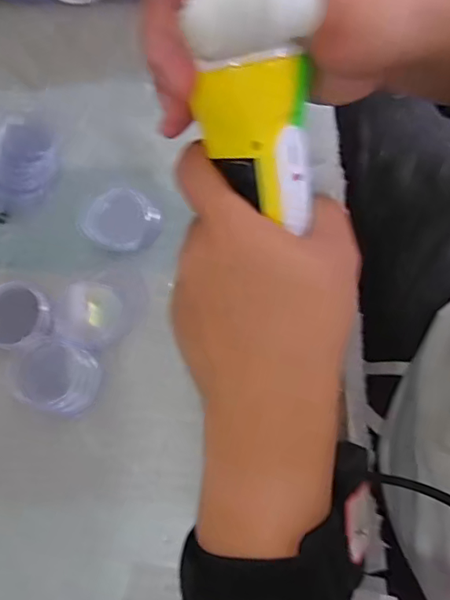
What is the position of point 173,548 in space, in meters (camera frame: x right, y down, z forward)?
(-0.032, 0.152, 0.308)

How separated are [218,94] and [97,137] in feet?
0.66

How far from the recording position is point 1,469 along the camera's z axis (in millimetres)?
316

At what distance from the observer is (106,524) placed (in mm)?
310

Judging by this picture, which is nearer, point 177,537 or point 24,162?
point 177,537

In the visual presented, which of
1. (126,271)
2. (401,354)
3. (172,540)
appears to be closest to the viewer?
(172,540)

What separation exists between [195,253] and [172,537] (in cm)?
18.8

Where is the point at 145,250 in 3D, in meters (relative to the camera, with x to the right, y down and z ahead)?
(-0.056, -0.032, 0.363)

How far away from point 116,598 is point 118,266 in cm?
20.9

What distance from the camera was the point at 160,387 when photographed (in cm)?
33.2

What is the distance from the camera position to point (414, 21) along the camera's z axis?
209 millimetres

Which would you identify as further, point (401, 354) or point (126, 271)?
point (401, 354)

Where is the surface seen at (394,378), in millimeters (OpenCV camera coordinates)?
(142, 69, 440)

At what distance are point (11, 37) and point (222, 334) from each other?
1.168 ft

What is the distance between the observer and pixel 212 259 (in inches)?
8.49

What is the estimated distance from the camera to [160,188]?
1.243ft

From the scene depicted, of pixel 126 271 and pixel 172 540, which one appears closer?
pixel 172 540

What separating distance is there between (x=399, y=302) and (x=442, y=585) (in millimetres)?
225

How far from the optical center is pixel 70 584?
30.0 centimetres

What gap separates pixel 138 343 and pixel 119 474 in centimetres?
8.4

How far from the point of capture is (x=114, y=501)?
0.31 meters

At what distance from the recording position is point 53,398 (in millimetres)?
327

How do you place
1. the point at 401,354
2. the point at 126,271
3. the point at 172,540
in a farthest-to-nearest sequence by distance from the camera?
the point at 401,354 → the point at 126,271 → the point at 172,540
